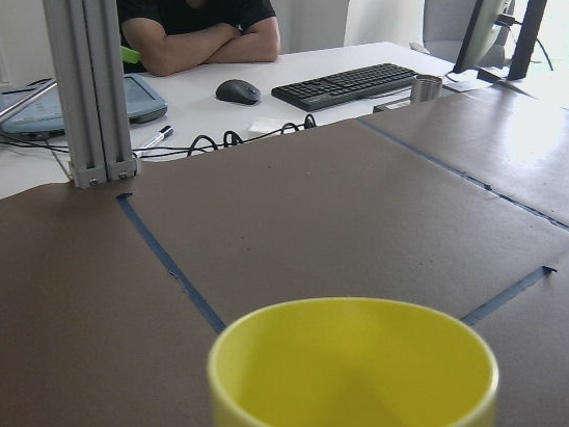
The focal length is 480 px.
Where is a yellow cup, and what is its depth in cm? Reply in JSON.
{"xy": [335, 374], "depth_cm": 16.0}
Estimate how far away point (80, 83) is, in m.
0.49
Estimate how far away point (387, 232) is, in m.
0.52
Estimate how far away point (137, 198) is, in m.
0.54
